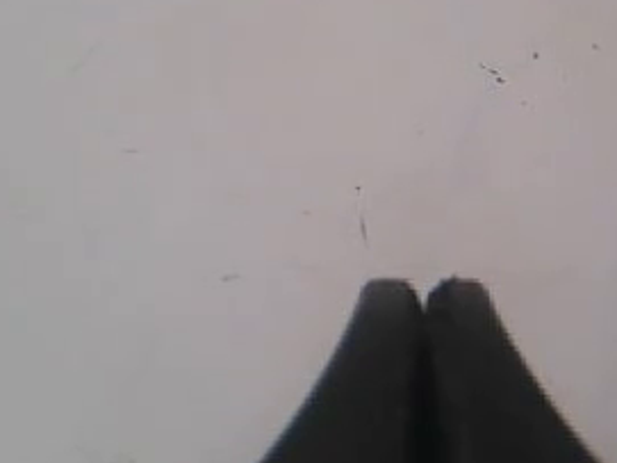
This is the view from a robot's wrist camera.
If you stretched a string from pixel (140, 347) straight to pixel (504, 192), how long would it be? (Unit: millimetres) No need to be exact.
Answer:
101 millimetres
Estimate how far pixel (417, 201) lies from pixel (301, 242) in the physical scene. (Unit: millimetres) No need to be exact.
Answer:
33 millimetres
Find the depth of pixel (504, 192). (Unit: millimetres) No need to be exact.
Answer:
293 millimetres
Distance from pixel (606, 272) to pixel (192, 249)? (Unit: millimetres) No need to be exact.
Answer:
103 millimetres
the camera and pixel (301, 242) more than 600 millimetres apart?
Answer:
nope
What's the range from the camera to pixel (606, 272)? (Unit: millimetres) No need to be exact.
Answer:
281 millimetres
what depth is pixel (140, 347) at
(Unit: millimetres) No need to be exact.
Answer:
258 millimetres
